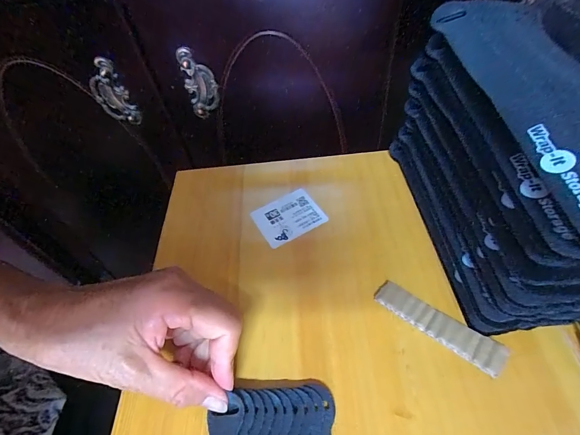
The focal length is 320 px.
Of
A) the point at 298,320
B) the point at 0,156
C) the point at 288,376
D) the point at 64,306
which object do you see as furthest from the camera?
the point at 0,156

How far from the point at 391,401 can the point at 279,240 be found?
147 mm

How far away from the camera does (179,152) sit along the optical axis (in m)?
0.484

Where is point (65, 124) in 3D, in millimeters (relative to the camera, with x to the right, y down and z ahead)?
(-310, -128, 447)

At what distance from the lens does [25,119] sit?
0.434 metres

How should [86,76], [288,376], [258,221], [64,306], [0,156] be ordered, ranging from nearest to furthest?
[64,306]
[288,376]
[258,221]
[86,76]
[0,156]

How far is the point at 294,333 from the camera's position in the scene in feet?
0.760

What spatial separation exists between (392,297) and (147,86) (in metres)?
0.382

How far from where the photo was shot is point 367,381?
0.211 meters

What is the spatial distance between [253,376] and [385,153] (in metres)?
0.249

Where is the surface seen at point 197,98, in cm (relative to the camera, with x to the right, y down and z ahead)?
(-12.2, -15.7, 42.7)

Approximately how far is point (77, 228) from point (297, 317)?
0.483 metres

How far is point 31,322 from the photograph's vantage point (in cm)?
17.4

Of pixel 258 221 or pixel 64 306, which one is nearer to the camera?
pixel 64 306

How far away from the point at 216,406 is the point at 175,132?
14.73 inches

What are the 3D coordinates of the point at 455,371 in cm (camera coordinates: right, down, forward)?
(10.6, 9.9, 20.8)

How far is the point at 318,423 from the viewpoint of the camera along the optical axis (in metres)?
0.194

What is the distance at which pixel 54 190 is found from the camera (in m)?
0.509

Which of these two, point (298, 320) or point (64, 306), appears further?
point (298, 320)

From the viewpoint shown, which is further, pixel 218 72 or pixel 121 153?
pixel 121 153

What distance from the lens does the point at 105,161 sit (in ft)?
1.615

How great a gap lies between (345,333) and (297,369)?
0.042 meters

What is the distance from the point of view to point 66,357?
170mm
